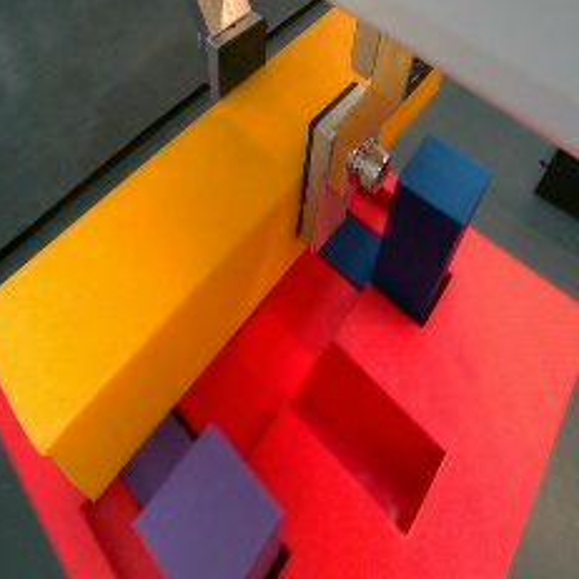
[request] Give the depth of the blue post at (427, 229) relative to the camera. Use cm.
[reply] Approximately 16.6 cm.
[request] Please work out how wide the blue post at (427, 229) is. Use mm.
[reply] My estimate is 30 mm.
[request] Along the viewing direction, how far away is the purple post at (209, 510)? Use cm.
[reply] About 10.7 cm.
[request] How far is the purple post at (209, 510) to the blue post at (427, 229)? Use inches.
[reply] Best guess: 4.8 in.
